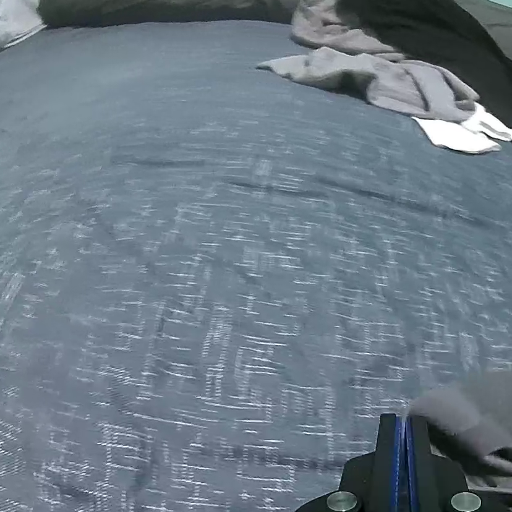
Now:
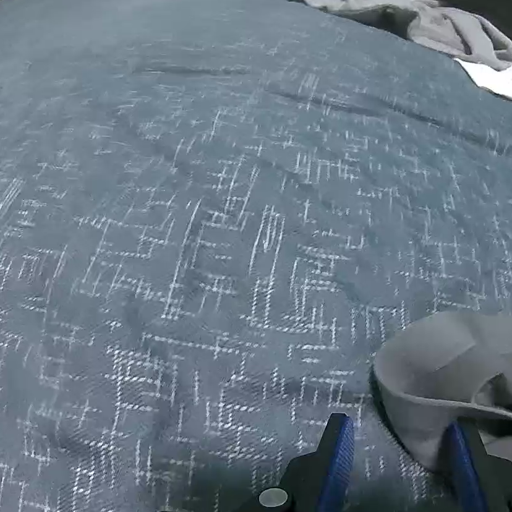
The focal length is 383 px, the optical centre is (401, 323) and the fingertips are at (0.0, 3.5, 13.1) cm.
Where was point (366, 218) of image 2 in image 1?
[302, 306]
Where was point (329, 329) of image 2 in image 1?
[265, 406]
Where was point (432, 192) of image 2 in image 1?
[365, 272]
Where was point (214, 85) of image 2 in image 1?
[177, 180]
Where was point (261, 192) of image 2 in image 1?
[213, 288]
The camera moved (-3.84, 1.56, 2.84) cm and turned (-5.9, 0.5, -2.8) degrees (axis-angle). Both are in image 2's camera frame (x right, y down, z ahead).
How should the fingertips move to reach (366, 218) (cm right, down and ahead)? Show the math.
In image 1: (302, 306)
Lens distortion: small
Without the rotation = (302, 306) rotated by (5.9, -0.5, 2.8) degrees = (299, 261)
Parallax in x = 299 - 366 = -67 px
Pixels from centre = 299 - 401 = -102 px
Depth = (focal length * move right - pixels from centre * move ahead) / parallax = (383 * (-3.84) - (-102) * 2.84) / (-67) = (-1470.72 - (-289.68)) / (-67) = -1181.04 / (-67) = 17.6 cm
Right of the camera: about -1.6 cm
Down from the camera: about -5.0 cm
From the fingertips = (right, down, depth) - fingertips = (-1.6, -5.0, 17.6) - (0.0, 3.5, 13.1) = (-1.6, -8.5, 4.5) cm
Between the fingers? no
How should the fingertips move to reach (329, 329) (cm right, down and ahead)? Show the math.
In image 1: (265, 406)
Lens distortion: too large to triangulate
Estimated depth: about 13.8 cm
Right of the camera = (x - centre x) * depth / focal length = (329 - 401) * 13.8 / 383 = -2.6 cm
Down from the camera = (y - centre y) * depth / focal length = (329 - 323) * 13.8 / 383 = 0.2 cm
From the fingertips = (right, down, depth) - fingertips = (-2.6, 0.2, 13.8) - (0.0, 3.5, 13.1) = (-2.6, -3.3, 0.7) cm
Between the fingers? no
